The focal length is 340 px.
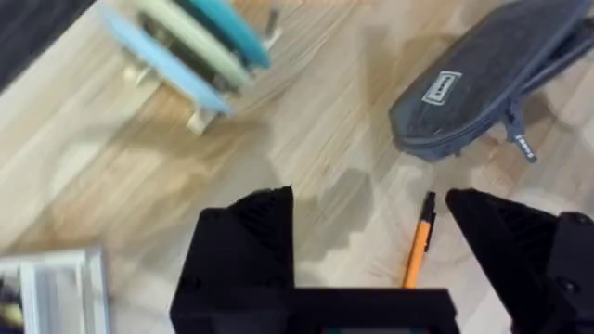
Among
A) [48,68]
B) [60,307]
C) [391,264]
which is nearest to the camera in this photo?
[60,307]

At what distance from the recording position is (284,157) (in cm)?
33.4

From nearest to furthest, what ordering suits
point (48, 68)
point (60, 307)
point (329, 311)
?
point (329, 311) → point (60, 307) → point (48, 68)

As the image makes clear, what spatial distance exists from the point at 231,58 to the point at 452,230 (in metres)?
0.301

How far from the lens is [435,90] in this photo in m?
0.323

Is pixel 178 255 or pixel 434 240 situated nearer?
pixel 178 255

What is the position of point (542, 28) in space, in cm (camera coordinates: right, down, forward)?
(21.2, -12.1, 28.8)

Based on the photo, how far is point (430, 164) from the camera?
370mm

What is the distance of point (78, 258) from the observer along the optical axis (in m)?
0.256

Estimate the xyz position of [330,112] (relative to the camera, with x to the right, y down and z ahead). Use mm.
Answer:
(37, -59, 346)

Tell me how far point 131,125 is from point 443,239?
0.339 meters

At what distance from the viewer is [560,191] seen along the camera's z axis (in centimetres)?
41.0

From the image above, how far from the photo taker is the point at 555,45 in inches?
11.09

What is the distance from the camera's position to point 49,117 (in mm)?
288

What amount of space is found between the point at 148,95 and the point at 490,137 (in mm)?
369

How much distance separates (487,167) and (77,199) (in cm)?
42.1

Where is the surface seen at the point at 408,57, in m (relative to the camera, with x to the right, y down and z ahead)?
(0.125, -0.122, 0.368)

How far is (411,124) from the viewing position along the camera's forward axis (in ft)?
1.093

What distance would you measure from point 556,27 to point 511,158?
0.523 ft

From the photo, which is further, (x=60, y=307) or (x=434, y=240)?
(x=434, y=240)

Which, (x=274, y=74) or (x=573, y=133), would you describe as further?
(x=573, y=133)

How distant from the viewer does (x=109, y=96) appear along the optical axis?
0.983 feet

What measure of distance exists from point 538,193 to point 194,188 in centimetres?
39.5
